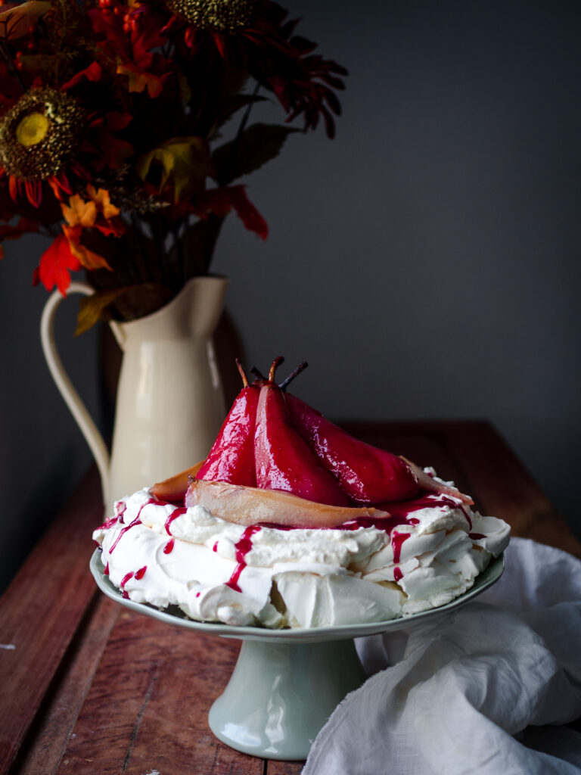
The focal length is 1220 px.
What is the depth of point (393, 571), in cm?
65.8
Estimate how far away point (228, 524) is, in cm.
66.9
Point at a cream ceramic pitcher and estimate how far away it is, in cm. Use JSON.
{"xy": [154, 388], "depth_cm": 98.0}
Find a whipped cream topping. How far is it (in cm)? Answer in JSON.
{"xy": [297, 561], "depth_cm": 64.8}
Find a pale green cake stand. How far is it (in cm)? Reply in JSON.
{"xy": [286, 670], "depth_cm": 73.7}
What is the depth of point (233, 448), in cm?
71.3
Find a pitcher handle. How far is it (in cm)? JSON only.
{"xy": [68, 384], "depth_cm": 102.7}
